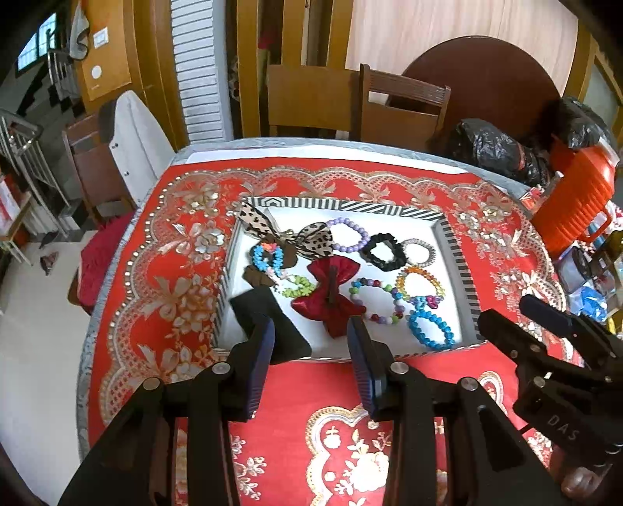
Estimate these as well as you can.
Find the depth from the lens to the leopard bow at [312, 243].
12.4 in

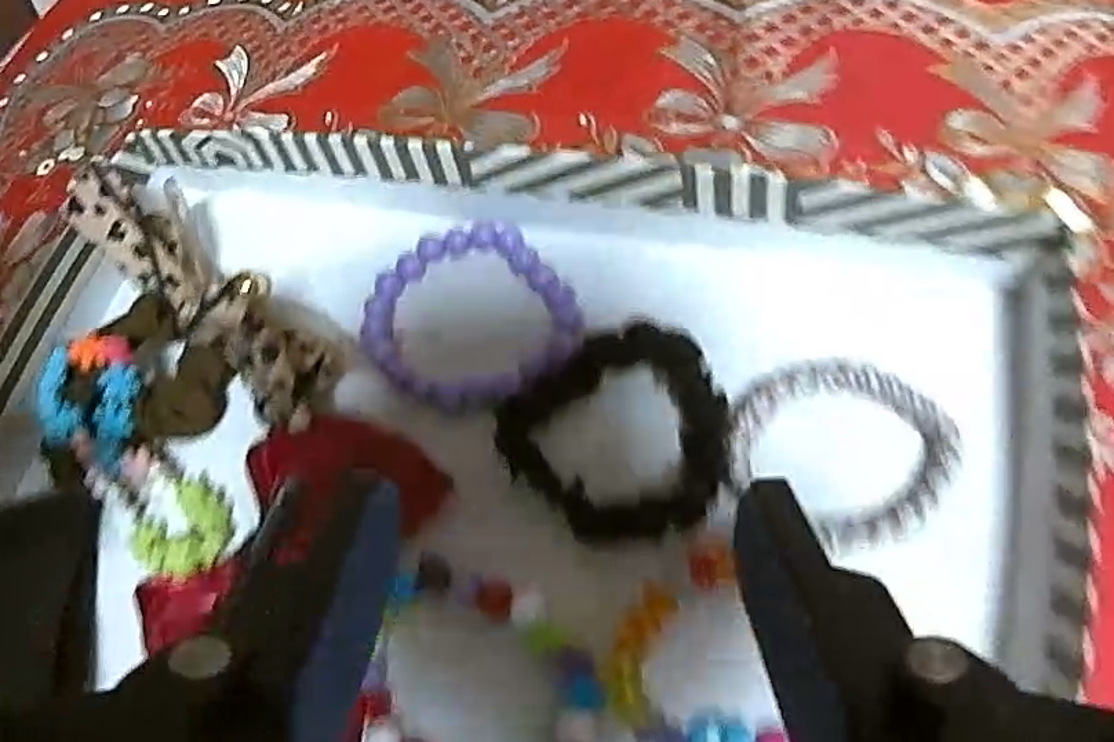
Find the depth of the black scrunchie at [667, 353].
9.3 in

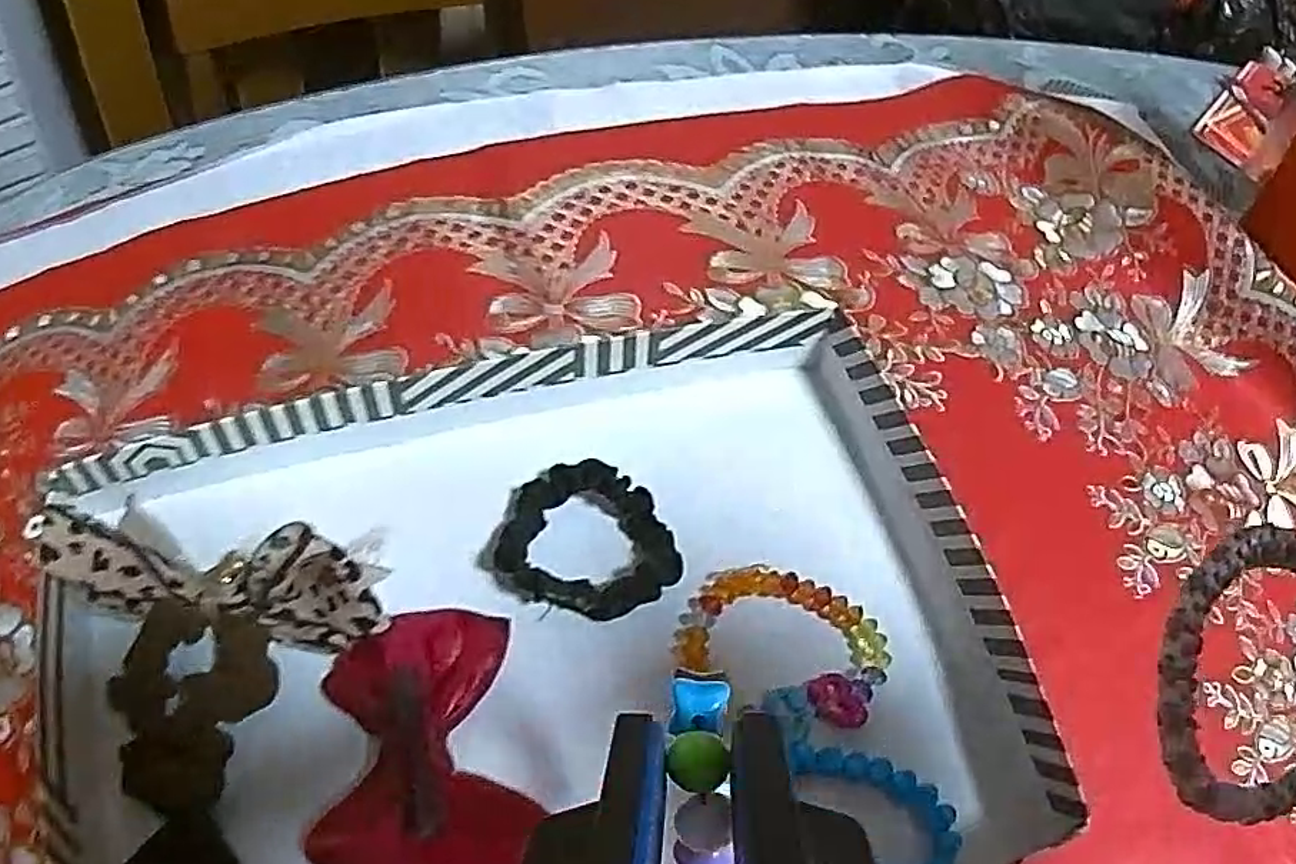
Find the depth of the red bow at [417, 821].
9.9 in

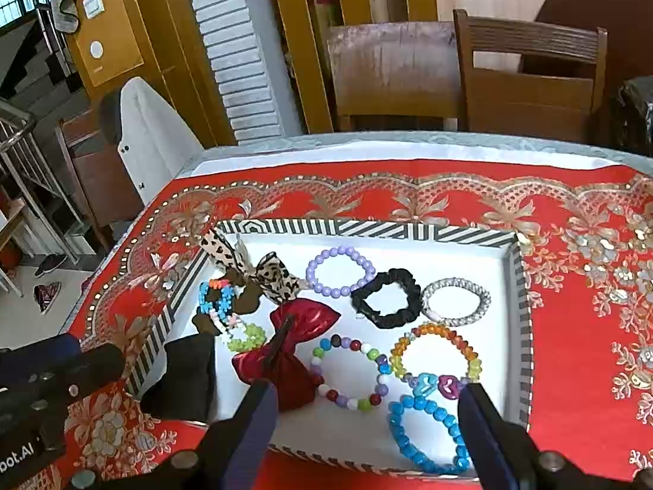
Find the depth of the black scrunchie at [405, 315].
12.5 in

